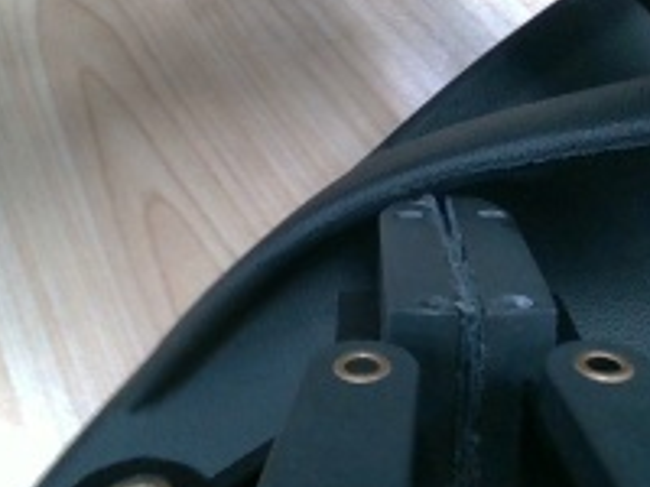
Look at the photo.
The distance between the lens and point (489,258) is 8.8 cm.
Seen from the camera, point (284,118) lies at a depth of 17.2 cm.
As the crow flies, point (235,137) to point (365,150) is 3.4 cm.
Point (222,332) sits 13.9 cm from the camera.
